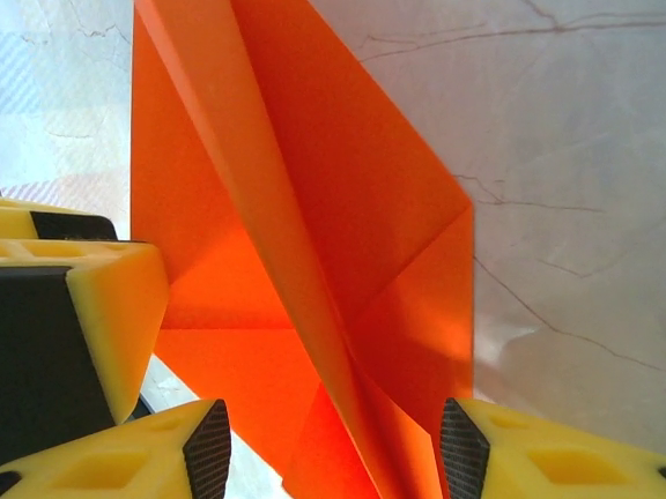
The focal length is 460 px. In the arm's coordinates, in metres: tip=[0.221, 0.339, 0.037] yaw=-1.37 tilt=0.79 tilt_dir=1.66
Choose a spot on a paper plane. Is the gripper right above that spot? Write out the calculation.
Paper plane: at (310, 203)
Going straight down, the gripper lands at: (403, 371)
Offset right in the image ≈ -0.025 m
Offset up in the image ≈ 0.037 m
Image right, in the arm's axes = (cos(yaw), sin(yaw)) = (cos(-1.37), sin(-1.37)) = (0.199, -0.980)
Image up, in the arm's axes = (-sin(yaw), cos(yaw)) = (0.980, 0.199)
Move = offset right * image right + offset up * image up = -0.025 * (0.199, -0.980) + 0.037 * (0.980, 0.199) = (0.031, 0.032) m
Target = tip + move = (0.221, 0.339) + (0.031, 0.032) = (0.252, 0.371) m
Distance to move = sqrt(0.031^2 + 0.032^2) = 0.045 m
Lined up (within 0.02 m)? 0.045 >= 0.02, so no
